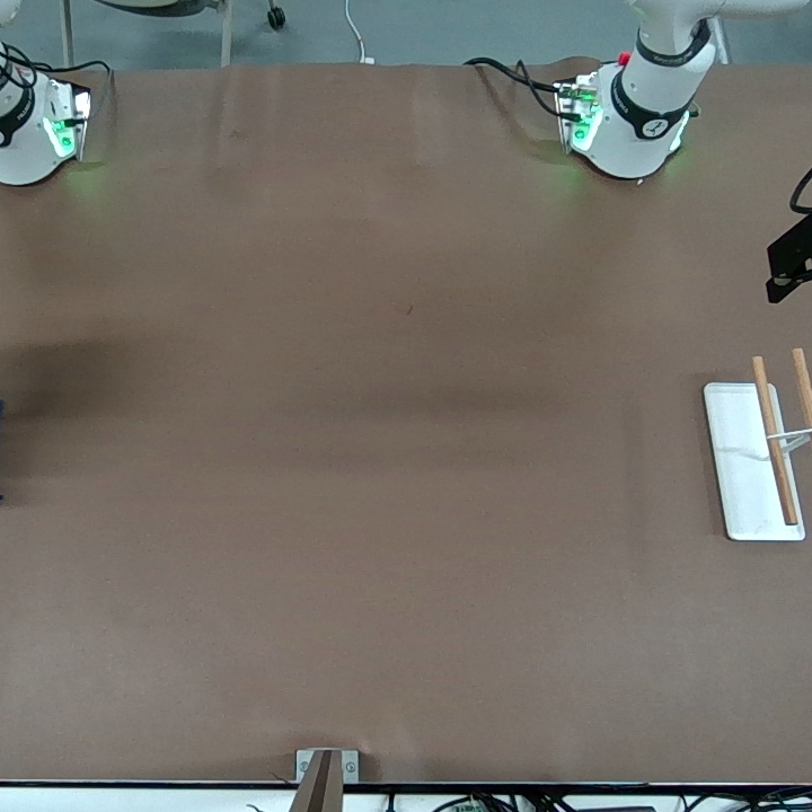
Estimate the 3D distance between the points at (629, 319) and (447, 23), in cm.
175.4
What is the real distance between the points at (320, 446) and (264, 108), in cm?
65.0
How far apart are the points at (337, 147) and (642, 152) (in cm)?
51.3
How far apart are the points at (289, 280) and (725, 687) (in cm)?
87.2
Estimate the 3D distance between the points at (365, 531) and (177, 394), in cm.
36.6
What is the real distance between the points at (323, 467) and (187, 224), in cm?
49.4
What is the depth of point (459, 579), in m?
1.05
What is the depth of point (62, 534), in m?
1.09
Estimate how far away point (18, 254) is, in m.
1.26
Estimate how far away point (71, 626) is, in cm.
103.9
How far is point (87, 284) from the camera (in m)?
1.24
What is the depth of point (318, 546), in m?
1.07
